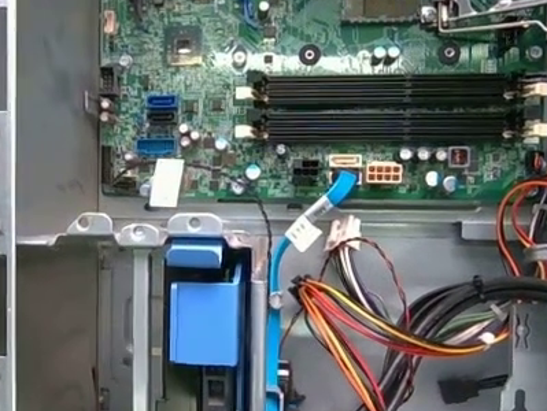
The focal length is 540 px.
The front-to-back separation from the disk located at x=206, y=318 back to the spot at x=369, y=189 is 0.142 metres.
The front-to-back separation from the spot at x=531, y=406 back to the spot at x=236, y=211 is 0.050 metres.
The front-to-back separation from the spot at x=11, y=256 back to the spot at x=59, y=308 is 0.097 metres.
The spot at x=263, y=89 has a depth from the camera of 0.299 metres.
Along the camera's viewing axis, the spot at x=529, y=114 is 0.291 metres out.
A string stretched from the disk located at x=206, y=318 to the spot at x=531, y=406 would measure 0.181 metres.
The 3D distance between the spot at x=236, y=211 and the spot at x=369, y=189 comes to 0.075 metres.
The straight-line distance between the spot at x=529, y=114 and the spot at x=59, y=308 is 0.255 metres.
